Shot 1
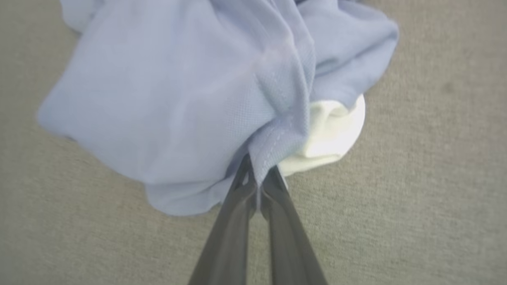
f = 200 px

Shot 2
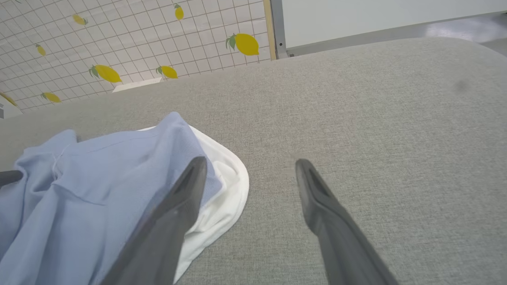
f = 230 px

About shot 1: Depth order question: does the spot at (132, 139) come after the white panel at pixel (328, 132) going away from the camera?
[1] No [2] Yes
1
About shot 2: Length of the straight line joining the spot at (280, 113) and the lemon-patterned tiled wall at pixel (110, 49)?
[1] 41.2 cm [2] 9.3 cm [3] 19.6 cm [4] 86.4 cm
4
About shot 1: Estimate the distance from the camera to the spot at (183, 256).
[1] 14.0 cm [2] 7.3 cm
1
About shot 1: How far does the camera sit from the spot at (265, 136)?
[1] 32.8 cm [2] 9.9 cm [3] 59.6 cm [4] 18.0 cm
2
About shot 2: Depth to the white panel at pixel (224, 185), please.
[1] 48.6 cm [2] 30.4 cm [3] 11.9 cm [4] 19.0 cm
4
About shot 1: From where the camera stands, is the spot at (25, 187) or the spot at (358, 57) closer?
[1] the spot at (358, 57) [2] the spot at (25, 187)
1
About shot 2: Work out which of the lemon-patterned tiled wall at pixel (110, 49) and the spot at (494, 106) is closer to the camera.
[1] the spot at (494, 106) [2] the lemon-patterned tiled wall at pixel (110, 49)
1
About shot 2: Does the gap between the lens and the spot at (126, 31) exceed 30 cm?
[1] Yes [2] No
1
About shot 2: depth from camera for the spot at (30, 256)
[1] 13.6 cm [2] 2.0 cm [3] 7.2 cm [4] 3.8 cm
1
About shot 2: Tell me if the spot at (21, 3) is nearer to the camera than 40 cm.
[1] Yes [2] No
2
